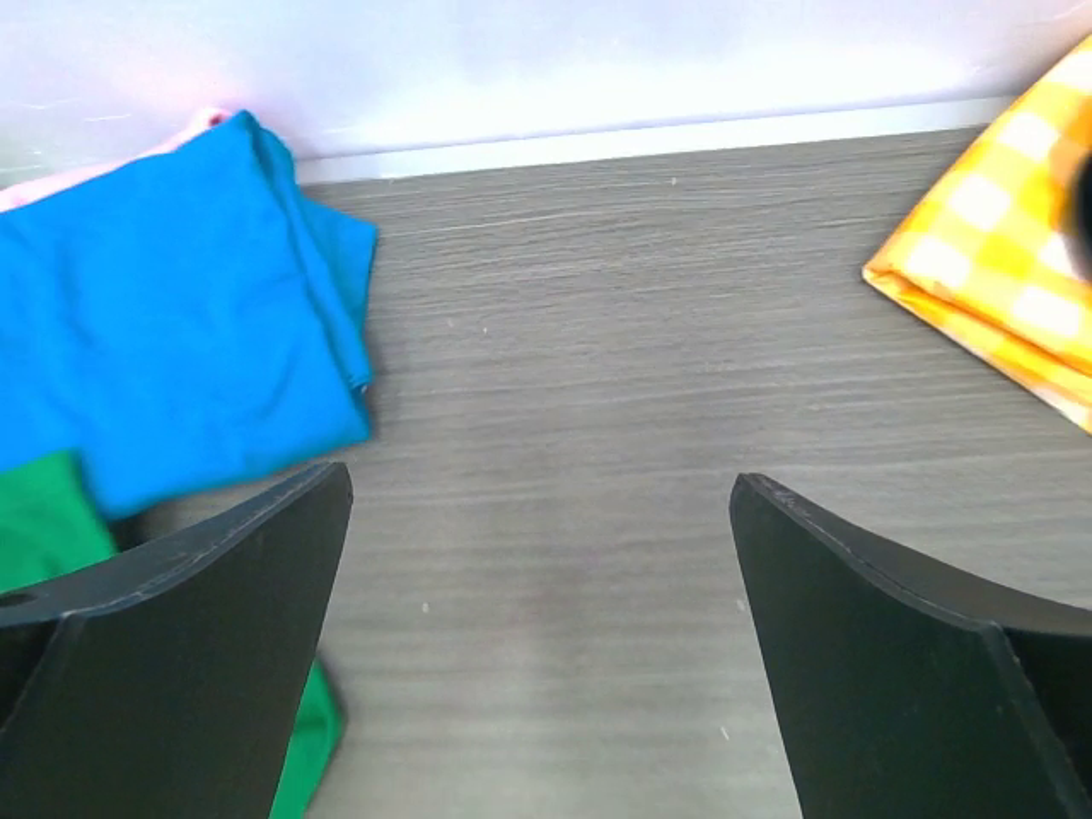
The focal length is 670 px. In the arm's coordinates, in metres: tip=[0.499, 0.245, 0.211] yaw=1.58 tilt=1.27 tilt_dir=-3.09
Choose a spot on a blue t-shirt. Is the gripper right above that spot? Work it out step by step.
Blue t-shirt: pixel (171, 323)
Spot straight below the gripper: (596, 594)
Error right in the picture ≈ -0.215 m
Error up in the picture ≈ 0.132 m
Picture right, in the arm's axes = (cos(yaw), sin(yaw)) = (cos(1.58), sin(1.58)) = (-0.009, 1.000)
Picture up, in the arm's axes = (-sin(yaw), cos(yaw)) = (-1.000, -0.009)
Move = error right * picture right + error up * picture up = -0.215 * (-0.009, 1.000) + 0.132 * (-1.000, -0.009) = (-0.130, -0.216) m
Goal = tip + move = (0.499, 0.245) + (-0.130, -0.216) = (0.369, 0.029) m
Length of the move = sqrt((-0.130)^2 + (-0.216)^2) = 0.252 m
Lined up (within 0.02 m)? 0.252 >= 0.02, so no
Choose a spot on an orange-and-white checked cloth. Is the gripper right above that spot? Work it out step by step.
Orange-and-white checked cloth: pixel (1007, 258)
Spot straight below the gripper: (596, 594)
Error right in the picture ≈ 0.213 m
Error up in the picture ≈ 0.159 m
Picture right, in the arm's axes = (cos(yaw), sin(yaw)) = (cos(1.58), sin(1.58)) = (-0.009, 1.000)
Picture up, in the arm's axes = (-sin(yaw), cos(yaw)) = (-1.000, -0.009)
Move = error right * picture right + error up * picture up = 0.213 * (-0.009, 1.000) + 0.159 * (-1.000, -0.009) = (-0.161, 0.212) m
Goal = tip + move = (0.499, 0.245) + (-0.161, 0.212) = (0.338, 0.457) m
Length of the move = sqrt((-0.161)^2 + 0.212^2) = 0.266 m
Lined up (within 0.02 m)? 0.266 >= 0.02, so no
